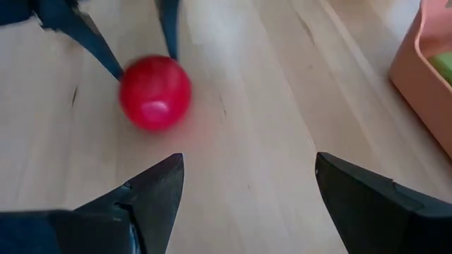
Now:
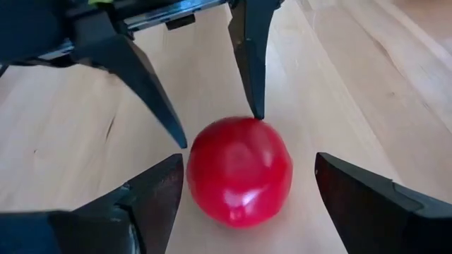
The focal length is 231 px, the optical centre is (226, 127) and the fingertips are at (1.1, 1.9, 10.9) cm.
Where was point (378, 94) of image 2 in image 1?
[301, 65]
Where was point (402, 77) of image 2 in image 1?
[318, 53]
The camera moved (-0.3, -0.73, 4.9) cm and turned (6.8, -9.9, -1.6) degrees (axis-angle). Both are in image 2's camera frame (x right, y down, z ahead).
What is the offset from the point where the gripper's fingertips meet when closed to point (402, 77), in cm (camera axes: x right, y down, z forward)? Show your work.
In image 1: (318, 53)
Lens distortion: small
Without the rotation = (318, 53) rotated by (-6.8, 9.9, 1.6) degrees = (366, 80)
Parallax in x = 366 - 402 = -36 px
Pixels from centre = 366 - 226 = 140 px
Depth = (focal length * move right - pixels from centre * move ahead) / parallax = (231 * (-0.3) - 140 * 4.9) / (-36) = (-69.3 - 686) / (-36) = -755.3 / (-36) = 21.0 cm
Right of the camera: about 16.2 cm
Down from the camera: about -4.6 cm
From the fingertips = (right, down, depth) - fingertips = (16.2, -4.6, 21.0) - (1.1, 1.9, 10.9) = (15.1, -6.5, 10.1) cm
Between the fingers? no
